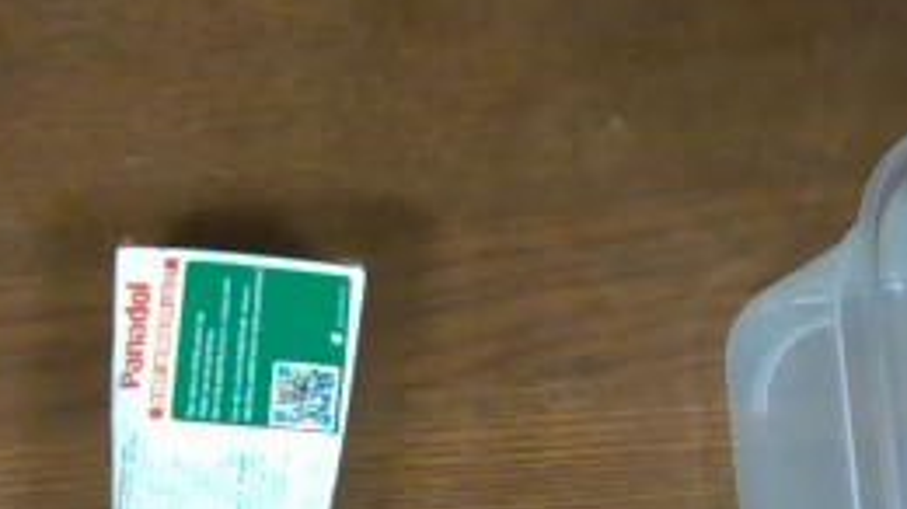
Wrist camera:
Width of the green label at (259, 315) greater than 2.5 inches? Reply YES or NO. -> NO
What's the z-distance of the green label at (259, 315) from the camera? Roughly is fine. Reply in plain English. -> I'd estimate 9 inches.
